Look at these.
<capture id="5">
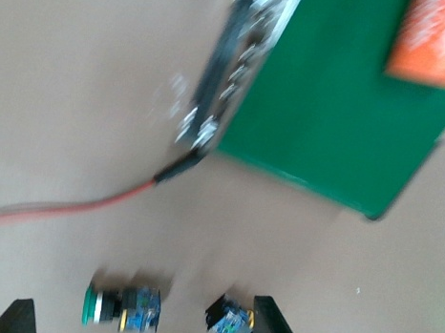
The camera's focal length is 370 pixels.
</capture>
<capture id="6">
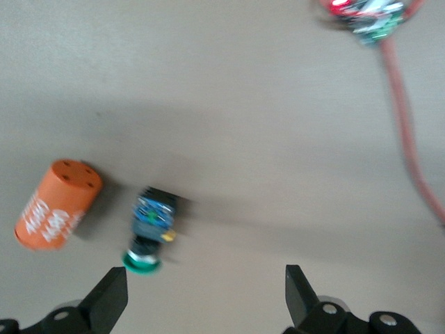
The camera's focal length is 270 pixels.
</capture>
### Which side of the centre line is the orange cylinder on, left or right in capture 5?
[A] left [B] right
[B] right

